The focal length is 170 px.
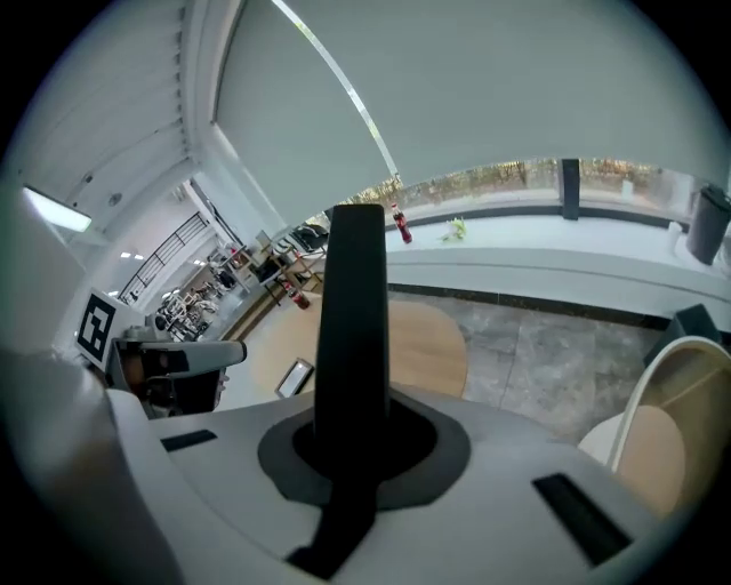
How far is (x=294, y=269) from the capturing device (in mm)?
1844

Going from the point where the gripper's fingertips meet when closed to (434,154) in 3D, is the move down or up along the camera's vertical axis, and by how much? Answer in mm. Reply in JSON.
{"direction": "up", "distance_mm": 753}

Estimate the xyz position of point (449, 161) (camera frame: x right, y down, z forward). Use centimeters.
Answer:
(40.3, -65.5, 68.5)

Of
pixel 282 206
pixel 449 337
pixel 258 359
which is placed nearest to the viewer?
pixel 449 337

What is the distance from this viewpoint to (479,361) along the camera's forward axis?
72.0 cm

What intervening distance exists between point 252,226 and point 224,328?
6.461ft

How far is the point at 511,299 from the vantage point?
79.7cm

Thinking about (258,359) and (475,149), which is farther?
(258,359)

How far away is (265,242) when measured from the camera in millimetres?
2580

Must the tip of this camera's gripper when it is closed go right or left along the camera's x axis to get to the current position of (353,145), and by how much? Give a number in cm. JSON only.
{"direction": "left", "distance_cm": 8.6}

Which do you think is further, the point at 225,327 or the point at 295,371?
the point at 225,327

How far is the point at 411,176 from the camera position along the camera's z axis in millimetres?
861

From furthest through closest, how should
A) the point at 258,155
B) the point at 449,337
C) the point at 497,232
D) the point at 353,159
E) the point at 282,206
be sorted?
the point at 282,206
the point at 258,155
the point at 353,159
the point at 497,232
the point at 449,337

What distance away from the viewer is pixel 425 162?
0.757 m

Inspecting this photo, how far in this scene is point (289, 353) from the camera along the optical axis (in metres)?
0.730

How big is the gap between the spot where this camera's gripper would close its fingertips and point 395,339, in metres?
0.429

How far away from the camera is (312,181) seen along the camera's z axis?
1.305 metres

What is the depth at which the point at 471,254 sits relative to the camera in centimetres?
77.8

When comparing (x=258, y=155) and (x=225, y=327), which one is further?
(x=225, y=327)

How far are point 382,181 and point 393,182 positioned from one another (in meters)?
0.075

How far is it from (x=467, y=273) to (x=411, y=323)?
0.579 metres

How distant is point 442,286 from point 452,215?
1.528 feet

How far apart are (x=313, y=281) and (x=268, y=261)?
0.772 meters

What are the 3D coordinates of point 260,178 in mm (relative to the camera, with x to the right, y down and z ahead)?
(-1318, -1410, 1683)

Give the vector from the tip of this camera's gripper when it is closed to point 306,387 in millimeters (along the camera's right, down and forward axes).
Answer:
(-212, 283, 442)

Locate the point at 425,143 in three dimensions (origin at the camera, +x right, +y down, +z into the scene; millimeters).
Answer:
(286, -753, 678)

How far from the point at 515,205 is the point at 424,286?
0.763 metres
